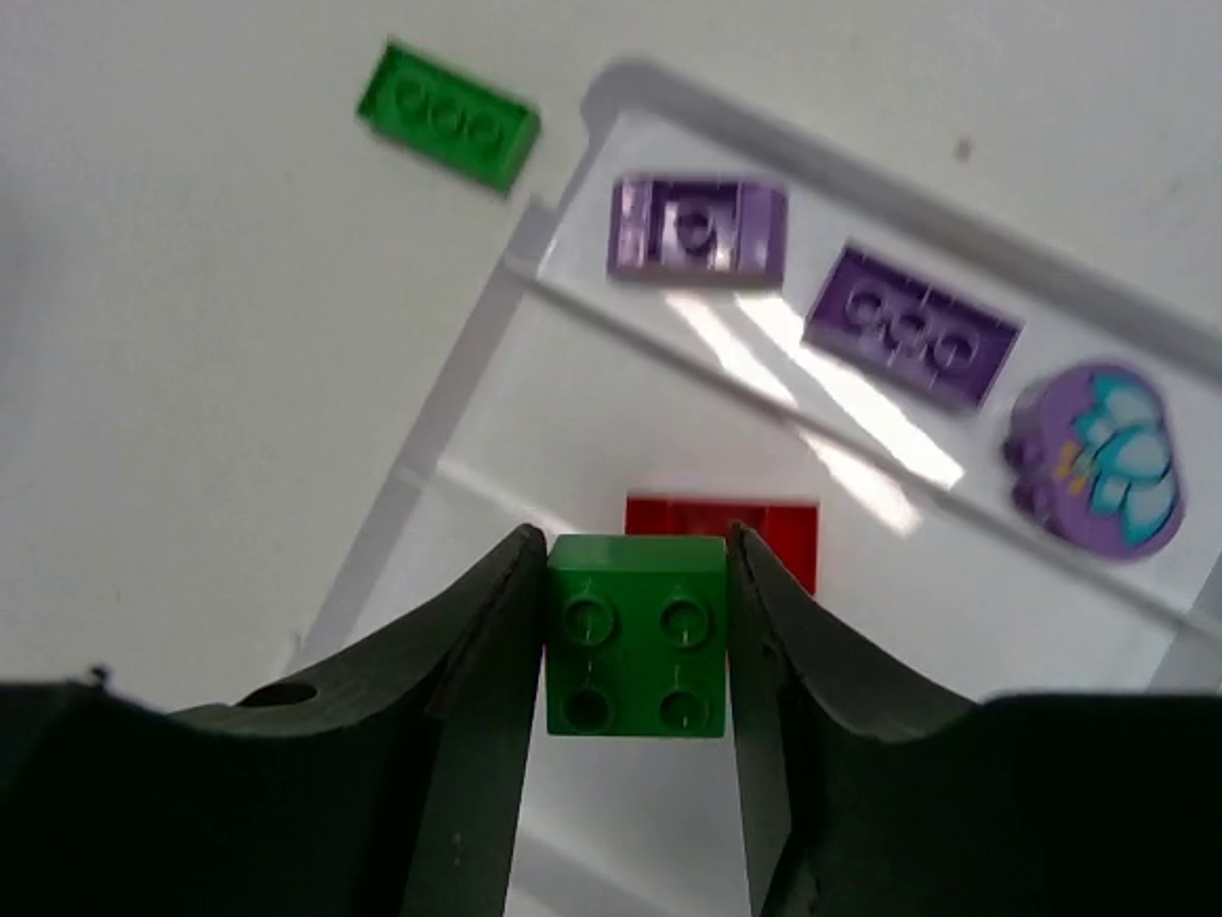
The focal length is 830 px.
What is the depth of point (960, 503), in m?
0.287
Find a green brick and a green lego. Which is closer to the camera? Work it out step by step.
Green brick: at (417, 104), depth ~ 30.8 cm
Green lego: at (638, 621), depth ~ 13.1 cm
Compare the depths: 13.1 < 30.8
Closer to the camera: green lego
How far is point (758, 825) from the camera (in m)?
0.095
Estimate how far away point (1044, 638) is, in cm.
28.3
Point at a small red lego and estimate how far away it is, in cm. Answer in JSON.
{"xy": [787, 524], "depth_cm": 25.7}
